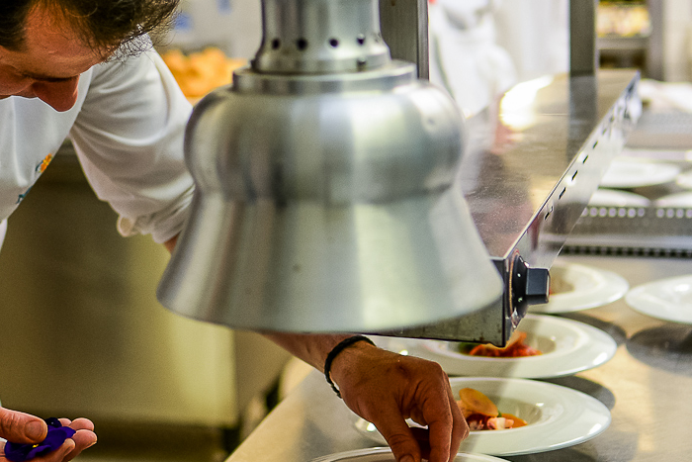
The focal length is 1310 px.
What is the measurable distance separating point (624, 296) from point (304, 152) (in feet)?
5.25

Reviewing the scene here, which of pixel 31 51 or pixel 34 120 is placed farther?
pixel 34 120

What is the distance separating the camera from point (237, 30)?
250 inches

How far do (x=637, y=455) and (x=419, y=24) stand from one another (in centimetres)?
74

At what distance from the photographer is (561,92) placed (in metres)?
2.15

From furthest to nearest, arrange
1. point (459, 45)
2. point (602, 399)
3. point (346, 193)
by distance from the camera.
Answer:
point (459, 45), point (602, 399), point (346, 193)

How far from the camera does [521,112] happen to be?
193 cm

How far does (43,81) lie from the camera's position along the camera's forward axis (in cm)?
128

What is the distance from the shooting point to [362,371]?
1.45 meters

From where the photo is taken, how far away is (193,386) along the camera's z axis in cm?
376

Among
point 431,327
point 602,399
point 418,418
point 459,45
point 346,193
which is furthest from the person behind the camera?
point 459,45

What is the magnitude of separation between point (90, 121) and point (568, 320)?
2.98ft

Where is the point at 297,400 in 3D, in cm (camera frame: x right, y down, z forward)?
(-7, 24, 188)

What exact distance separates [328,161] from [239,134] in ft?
0.20

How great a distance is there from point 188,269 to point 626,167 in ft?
8.42

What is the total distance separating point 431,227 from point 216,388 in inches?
119

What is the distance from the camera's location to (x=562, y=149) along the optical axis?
5.20 ft

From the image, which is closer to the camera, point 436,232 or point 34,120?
point 436,232

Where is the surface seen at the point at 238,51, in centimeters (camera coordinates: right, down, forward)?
(-51, -85, 614)

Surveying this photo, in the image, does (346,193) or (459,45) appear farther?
(459,45)

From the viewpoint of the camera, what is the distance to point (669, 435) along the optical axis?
1.71 m

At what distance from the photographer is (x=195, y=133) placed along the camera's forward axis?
0.80 m

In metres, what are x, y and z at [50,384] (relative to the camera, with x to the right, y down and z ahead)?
(-0.87, 0.45, 3.85)
